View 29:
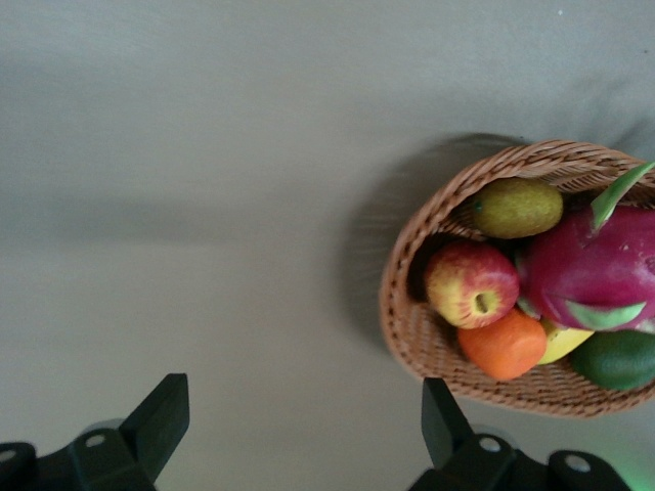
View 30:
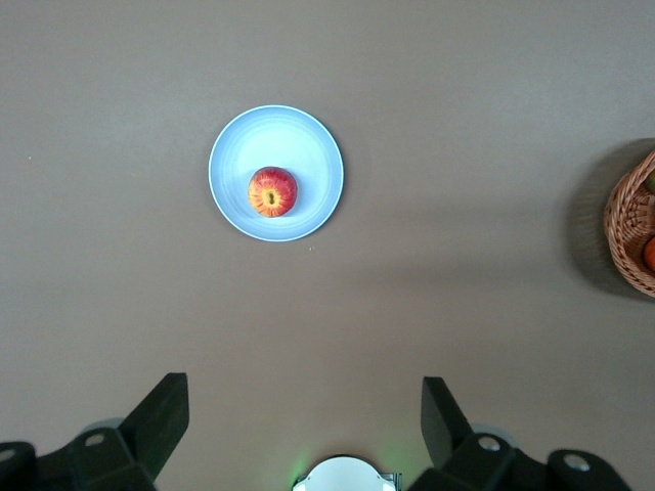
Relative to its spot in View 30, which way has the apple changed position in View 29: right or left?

Right

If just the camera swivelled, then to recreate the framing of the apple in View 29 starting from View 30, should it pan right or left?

Left

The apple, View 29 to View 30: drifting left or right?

Left

